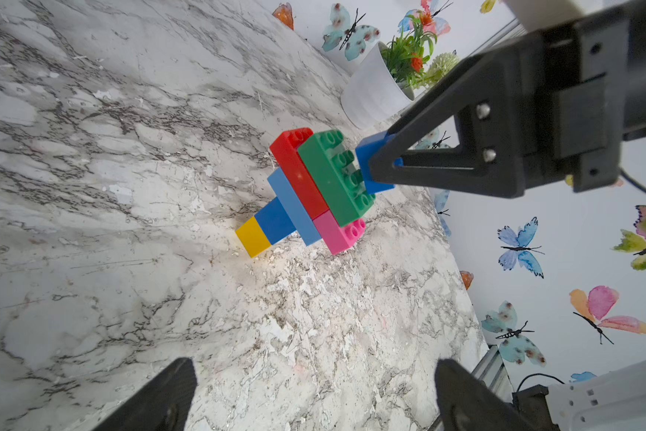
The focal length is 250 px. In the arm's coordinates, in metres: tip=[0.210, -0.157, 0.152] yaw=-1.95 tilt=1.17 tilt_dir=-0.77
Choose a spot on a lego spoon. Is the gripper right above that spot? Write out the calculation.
Lego spoon: at (311, 193)
Spot straight below the gripper: (185, 379)
Offset right in the image ≈ 0.019 m
Offset up in the image ≈ 0.103 m
Image right, in the arm's axes = (cos(yaw), sin(yaw)) = (cos(-1.95), sin(-1.95)) = (-0.370, -0.929)
Image up, in the arm's axes = (-sin(yaw), cos(yaw)) = (0.929, -0.370)
Move = offset right × image right + offset up × image up = 0.019 × (-0.370, -0.929) + 0.103 × (0.929, -0.370) = (0.089, -0.056) m
Target = tip + move = (0.210, -0.157) + (0.089, -0.056) = (0.299, -0.213) m
Length of the move = √(0.089² + (-0.056)²) = 0.105 m
Lined up (within 0.02 m)? 0.105 ≥ 0.02, so no
